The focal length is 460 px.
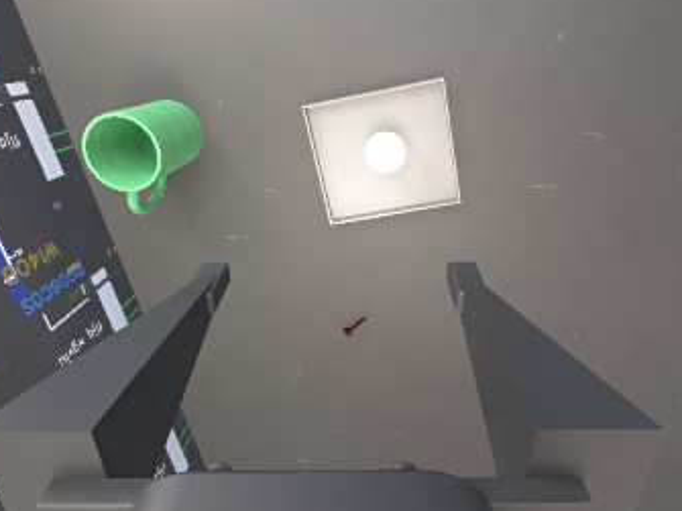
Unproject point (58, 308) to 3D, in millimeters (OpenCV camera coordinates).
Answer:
(-409, 74, 700)

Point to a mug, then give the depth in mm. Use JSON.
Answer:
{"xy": [135, 151], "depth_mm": 484}

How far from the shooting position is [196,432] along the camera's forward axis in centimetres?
68.2

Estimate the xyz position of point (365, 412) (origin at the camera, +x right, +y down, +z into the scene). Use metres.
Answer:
(0.035, 0.208, 0.638)

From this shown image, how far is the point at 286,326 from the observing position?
592mm

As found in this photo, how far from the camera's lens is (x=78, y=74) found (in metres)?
0.481

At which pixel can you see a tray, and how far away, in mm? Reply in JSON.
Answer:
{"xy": [349, 135], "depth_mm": 477}

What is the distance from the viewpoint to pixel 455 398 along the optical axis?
61.4 centimetres

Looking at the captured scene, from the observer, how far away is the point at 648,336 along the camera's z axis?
54.7 cm

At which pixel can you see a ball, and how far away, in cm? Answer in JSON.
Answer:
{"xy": [385, 153], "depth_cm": 43.9}

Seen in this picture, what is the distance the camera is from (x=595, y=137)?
0.454m

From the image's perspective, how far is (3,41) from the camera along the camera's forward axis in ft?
2.131

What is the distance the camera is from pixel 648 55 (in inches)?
16.39
